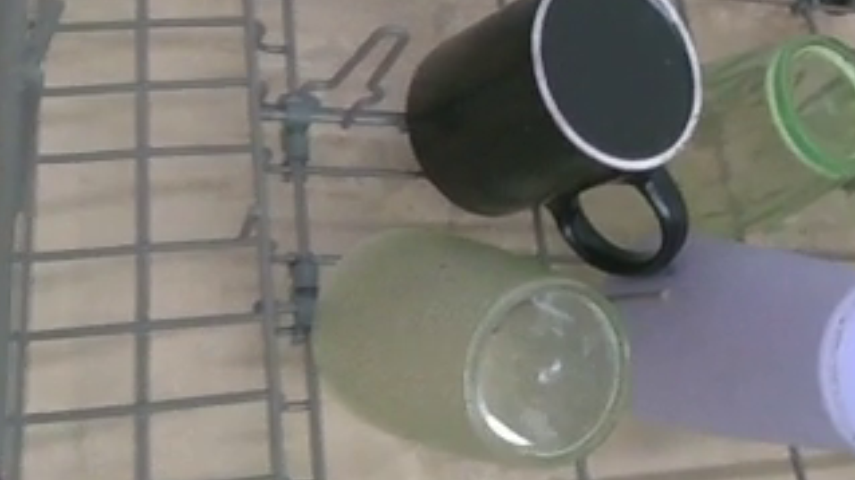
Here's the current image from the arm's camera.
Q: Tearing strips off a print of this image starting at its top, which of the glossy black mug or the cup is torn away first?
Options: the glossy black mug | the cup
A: the glossy black mug
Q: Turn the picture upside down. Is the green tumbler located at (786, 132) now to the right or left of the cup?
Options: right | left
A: left
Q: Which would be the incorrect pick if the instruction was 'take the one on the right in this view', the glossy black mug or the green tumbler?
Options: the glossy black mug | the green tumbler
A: the glossy black mug
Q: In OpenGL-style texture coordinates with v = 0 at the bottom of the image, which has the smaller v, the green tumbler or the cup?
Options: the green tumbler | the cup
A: the cup
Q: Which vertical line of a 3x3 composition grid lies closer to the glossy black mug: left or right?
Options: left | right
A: right
